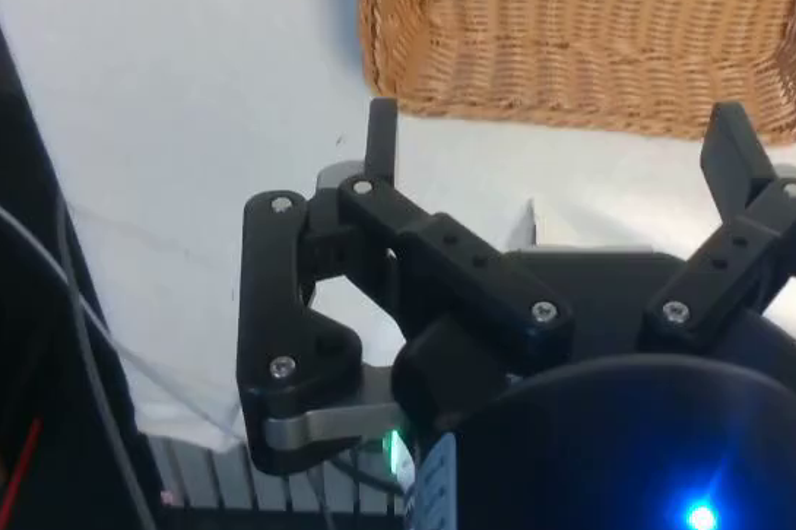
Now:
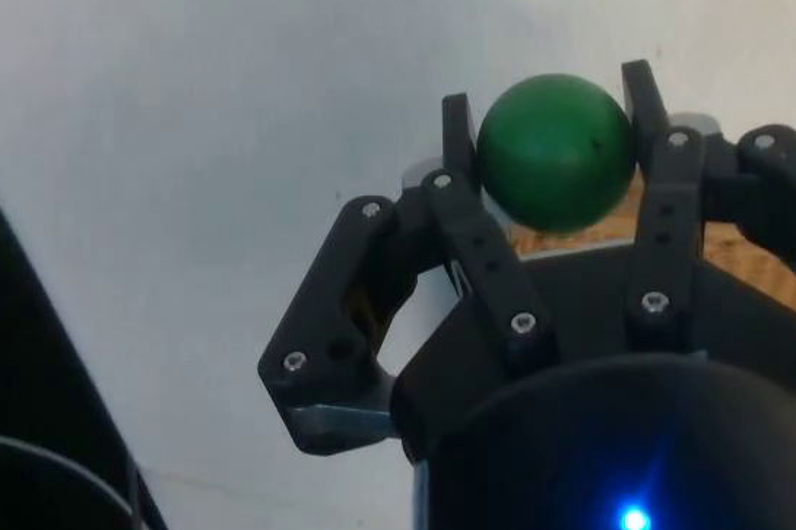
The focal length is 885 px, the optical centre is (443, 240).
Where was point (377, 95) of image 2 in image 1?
out of view
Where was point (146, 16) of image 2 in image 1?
out of view
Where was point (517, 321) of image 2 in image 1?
moved
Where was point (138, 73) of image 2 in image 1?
out of view
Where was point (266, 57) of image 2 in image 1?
out of view
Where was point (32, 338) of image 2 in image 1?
out of view
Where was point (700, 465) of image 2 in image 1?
on the gripper
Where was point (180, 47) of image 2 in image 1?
out of view
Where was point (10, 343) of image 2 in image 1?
out of view
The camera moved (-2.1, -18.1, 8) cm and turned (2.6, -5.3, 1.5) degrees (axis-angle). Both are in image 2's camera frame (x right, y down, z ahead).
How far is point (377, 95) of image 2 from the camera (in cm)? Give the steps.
In image 1: out of view, so can't triangulate
Estimated depth ≈ 40.2 cm
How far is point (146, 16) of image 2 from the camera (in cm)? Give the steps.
In image 1: out of view, so can't triangulate
Estimated depth ≈ 38.4 cm
